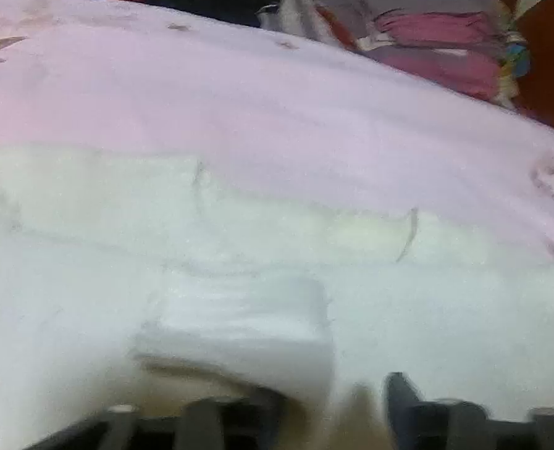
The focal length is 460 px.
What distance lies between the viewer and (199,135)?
0.276 meters

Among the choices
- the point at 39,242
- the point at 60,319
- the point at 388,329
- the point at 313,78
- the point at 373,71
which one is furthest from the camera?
the point at 373,71

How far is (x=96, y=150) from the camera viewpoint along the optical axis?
0.237 metres

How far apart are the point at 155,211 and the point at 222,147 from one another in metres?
0.070

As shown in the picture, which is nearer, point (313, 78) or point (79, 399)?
point (79, 399)

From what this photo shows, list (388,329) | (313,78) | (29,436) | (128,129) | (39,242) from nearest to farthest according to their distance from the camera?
(29,436), (39,242), (388,329), (128,129), (313,78)

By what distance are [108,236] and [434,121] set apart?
0.317 metres

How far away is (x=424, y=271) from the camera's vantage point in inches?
10.15

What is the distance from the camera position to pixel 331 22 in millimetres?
1291

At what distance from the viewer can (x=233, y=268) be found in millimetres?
218

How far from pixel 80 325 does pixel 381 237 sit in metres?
0.175

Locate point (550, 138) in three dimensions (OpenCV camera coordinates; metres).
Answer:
(0.350, -0.122, 0.517)

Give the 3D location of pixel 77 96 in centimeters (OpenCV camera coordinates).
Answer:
(-12.6, -8.2, 26.2)

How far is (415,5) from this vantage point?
4.017 ft

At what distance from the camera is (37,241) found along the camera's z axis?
0.619 feet

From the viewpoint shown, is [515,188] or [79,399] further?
[515,188]

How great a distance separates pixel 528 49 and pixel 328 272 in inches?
60.53

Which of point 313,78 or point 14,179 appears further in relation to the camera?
point 313,78

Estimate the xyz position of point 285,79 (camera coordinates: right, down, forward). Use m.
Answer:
(0.005, -0.116, 0.357)

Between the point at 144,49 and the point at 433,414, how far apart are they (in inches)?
12.35

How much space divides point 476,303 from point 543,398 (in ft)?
0.236

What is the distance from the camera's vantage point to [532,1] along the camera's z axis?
1.349 metres

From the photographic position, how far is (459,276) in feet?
0.865
